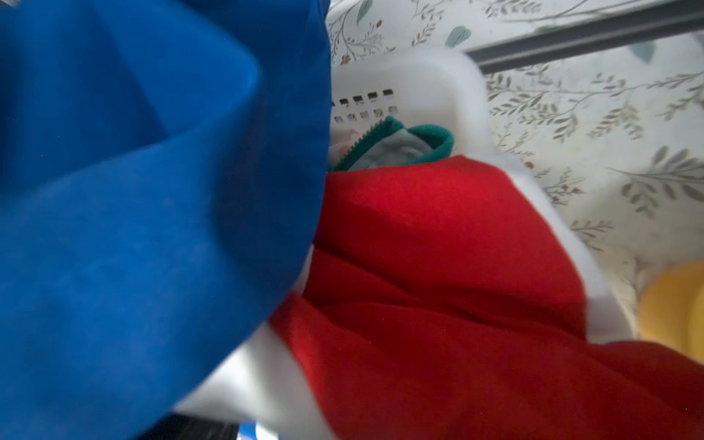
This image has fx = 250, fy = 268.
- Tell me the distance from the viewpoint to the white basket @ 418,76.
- 14.0 cm
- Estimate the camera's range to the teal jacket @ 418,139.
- 14.1 cm
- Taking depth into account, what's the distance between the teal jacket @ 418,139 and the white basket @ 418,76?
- 3.3 cm
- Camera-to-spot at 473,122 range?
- 12.1 cm
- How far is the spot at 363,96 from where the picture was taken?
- 16.3 cm
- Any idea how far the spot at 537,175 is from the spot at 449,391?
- 19.4 cm
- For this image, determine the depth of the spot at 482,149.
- 11.7 cm
